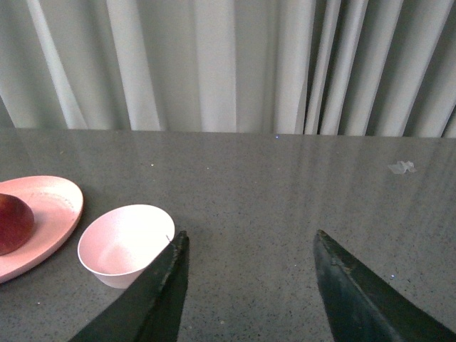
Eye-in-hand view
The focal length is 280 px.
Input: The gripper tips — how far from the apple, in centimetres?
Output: 42.3 centimetres
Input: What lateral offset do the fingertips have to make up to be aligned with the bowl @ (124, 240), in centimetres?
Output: 16.0 centimetres to the left
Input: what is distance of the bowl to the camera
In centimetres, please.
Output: 41.2 centimetres
